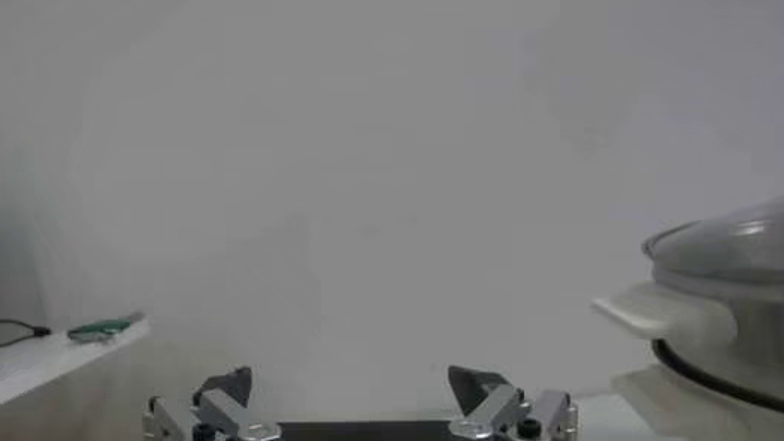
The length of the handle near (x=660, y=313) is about 7.5 cm.
